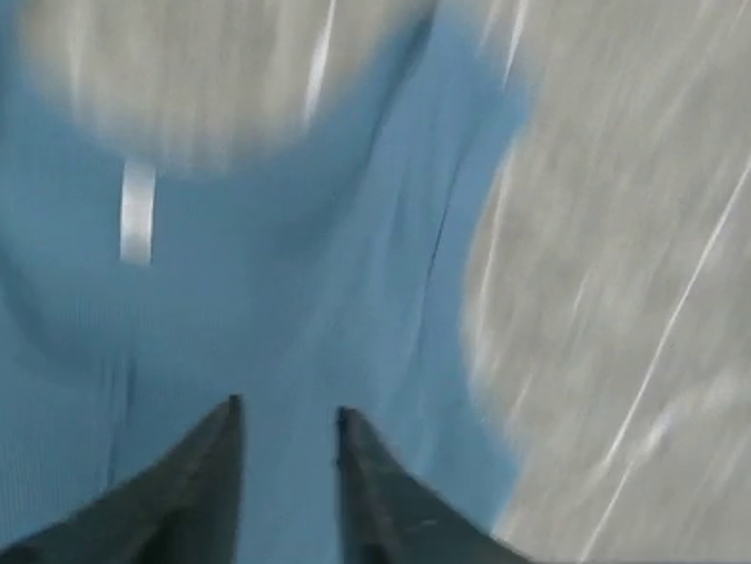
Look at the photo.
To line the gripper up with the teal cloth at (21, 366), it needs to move 95 mm left.
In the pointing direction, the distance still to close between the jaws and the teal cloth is 69 mm.
